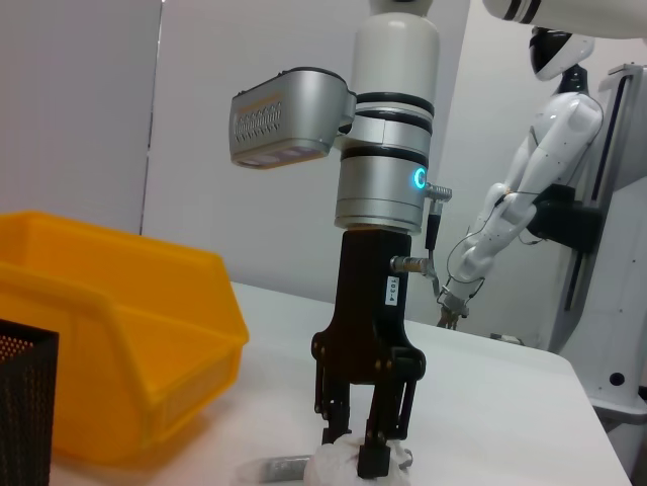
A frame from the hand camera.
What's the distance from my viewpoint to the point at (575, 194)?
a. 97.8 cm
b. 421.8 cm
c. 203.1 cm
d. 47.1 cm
c
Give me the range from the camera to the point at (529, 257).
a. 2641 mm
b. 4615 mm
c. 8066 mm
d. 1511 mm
a
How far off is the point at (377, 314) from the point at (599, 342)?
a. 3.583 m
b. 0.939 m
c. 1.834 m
c
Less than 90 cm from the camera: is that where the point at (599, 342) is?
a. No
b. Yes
a
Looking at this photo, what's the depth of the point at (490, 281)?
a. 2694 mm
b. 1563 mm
a
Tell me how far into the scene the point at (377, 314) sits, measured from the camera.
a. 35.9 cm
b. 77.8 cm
a
